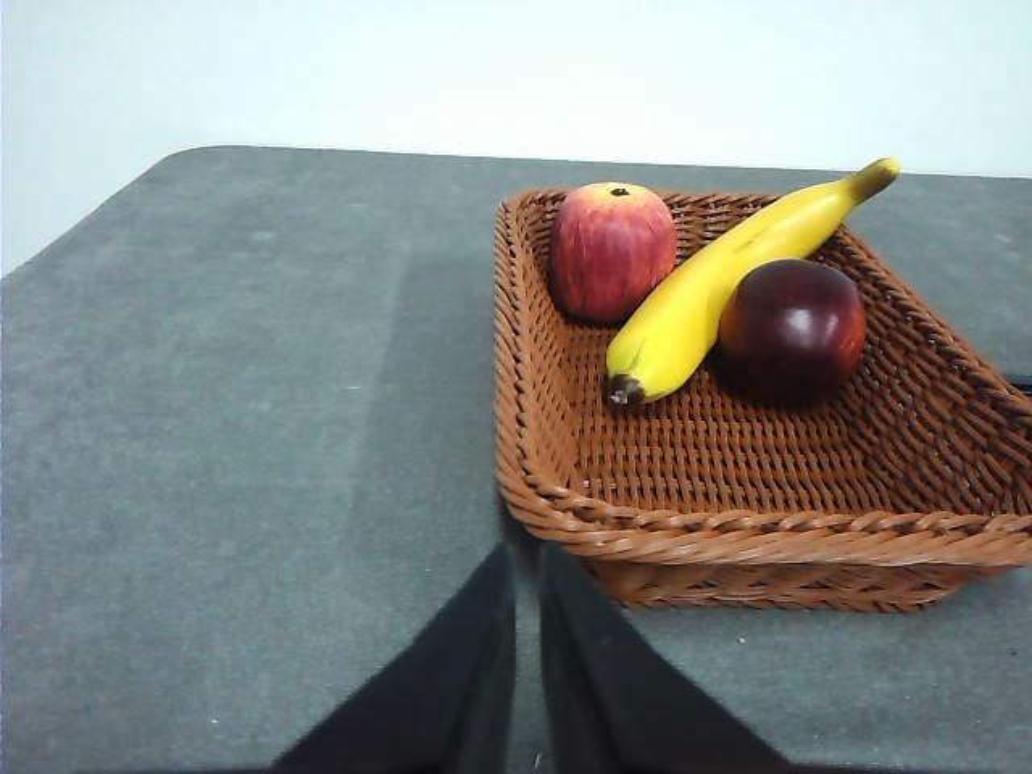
Measured across, the red apple comes to 67 millimetres.
Of the two, the red apple and the wicker basket, the one nearest the camera is the wicker basket.
From the banana @ (710, 289) to the dark reddish-purple fruit @ (792, 329) it is 52 millimetres.
